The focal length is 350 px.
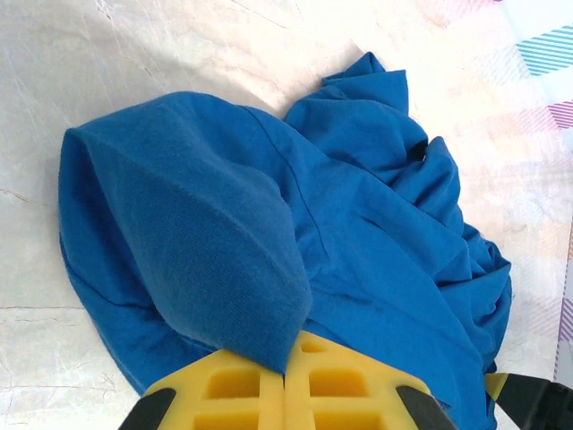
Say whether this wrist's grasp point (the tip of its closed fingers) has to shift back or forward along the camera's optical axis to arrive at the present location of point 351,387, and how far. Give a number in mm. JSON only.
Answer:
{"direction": "back", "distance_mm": 21}

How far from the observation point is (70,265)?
166 millimetres

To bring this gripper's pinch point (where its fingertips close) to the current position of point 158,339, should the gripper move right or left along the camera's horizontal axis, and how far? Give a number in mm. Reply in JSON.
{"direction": "left", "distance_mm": 64}

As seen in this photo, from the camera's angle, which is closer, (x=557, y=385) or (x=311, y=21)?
(x=311, y=21)

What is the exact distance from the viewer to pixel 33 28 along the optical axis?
0.548 ft

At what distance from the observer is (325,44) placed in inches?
11.32

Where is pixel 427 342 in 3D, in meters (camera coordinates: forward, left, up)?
(0.302, -0.126, -0.109)

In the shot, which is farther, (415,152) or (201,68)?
(415,152)

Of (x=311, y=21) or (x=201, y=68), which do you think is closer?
(x=201, y=68)

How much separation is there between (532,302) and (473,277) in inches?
12.57

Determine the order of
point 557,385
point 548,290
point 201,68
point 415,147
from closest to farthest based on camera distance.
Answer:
point 201,68 → point 415,147 → point 557,385 → point 548,290

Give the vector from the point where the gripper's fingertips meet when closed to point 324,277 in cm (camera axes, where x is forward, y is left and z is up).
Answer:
(15.0, -2.9, -0.7)

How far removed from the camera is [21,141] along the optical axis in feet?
0.538

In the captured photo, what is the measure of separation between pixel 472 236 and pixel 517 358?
0.311 m

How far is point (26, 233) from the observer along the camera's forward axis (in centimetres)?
16.5

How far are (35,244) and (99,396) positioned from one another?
0.086 m

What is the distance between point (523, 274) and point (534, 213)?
0.110m

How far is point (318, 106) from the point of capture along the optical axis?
254 mm

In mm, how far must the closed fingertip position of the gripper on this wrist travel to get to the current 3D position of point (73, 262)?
122

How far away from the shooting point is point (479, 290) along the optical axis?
36.3 centimetres

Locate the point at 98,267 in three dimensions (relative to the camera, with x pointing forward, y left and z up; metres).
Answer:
(0.167, 0.088, -0.024)

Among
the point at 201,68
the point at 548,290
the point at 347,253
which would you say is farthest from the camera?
the point at 548,290

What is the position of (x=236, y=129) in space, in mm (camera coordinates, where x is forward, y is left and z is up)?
(195, 25, 48)

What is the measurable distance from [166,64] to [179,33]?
0.022m

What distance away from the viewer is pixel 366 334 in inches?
10.23

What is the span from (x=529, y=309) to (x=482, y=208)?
242 mm

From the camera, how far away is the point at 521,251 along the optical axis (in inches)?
21.74
